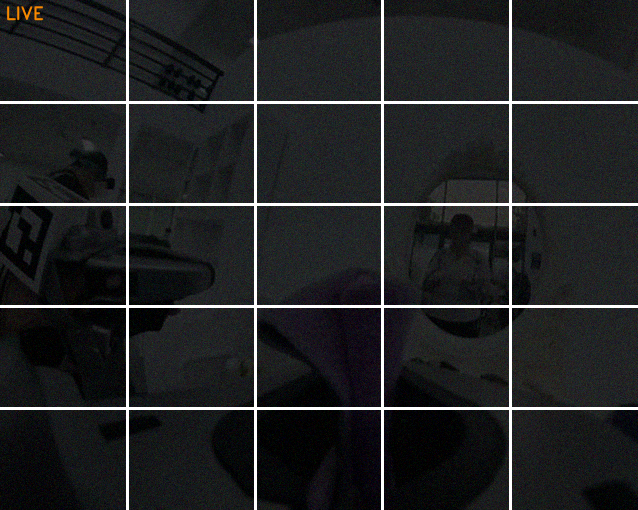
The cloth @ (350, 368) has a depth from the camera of 3.5 inches.
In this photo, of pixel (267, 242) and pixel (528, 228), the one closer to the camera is pixel (528, 228).
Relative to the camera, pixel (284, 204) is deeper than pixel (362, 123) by 10.6 inches.
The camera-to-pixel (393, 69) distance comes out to 33.5 inches.
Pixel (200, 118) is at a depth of 115.0 inches.
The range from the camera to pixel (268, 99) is 62.8 inches.
